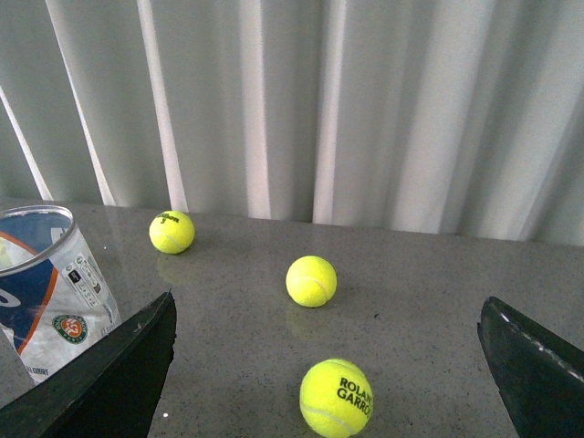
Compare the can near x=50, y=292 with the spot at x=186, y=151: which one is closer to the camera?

can near x=50, y=292

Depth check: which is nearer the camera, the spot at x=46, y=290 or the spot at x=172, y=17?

spot at x=46, y=290

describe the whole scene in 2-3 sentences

Three yellow-green tennis balls are spread over a dark grey surface, with a clear-looking container with a printed blue, white and orange wrap at the left. A pale grey pleated curtain fills the background. Two black gripper fingers reach in from the lower left and right.

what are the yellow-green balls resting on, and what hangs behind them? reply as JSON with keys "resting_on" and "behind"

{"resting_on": "dark grey surface", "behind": "light grey curtain"}

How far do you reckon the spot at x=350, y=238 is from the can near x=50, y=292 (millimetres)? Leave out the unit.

473

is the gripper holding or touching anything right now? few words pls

No, nothing between the fingers.

